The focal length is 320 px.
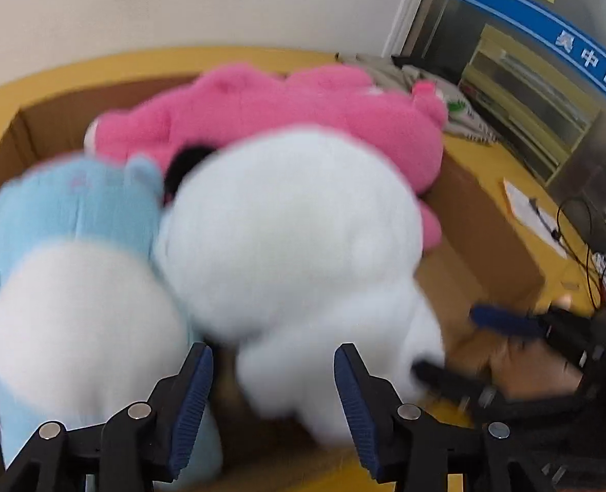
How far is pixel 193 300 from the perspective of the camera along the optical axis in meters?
0.139

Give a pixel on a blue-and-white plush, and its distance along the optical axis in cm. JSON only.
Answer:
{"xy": [71, 274], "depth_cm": 10.4}

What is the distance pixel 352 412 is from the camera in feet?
0.286

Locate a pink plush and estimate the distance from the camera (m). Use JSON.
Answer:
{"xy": [277, 110], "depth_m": 0.214}

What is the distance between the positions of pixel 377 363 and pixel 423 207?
0.685 feet

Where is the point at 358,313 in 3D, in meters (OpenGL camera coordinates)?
(0.025, -0.030, -0.136)

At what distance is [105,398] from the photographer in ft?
0.302

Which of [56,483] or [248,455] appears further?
[248,455]

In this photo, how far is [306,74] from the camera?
1.073 feet

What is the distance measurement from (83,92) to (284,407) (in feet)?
1.060

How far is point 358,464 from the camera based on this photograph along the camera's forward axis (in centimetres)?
17.9

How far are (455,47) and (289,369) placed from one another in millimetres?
1082

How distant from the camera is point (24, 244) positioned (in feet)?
0.333

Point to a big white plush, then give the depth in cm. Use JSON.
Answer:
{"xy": [291, 222], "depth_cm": 14.2}

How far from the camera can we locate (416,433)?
0.212ft

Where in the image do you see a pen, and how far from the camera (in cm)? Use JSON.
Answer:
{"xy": [536, 208], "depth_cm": 49.4}

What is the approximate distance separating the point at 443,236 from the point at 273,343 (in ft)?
0.956

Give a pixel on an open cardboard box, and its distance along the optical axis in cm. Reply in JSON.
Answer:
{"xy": [481, 222], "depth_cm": 30.9}

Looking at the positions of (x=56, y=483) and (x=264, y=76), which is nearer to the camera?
(x=56, y=483)

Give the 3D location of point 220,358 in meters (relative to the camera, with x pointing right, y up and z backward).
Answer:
(-0.054, -0.074, -0.194)

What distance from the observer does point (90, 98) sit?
0.238m

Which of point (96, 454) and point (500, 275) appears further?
point (500, 275)
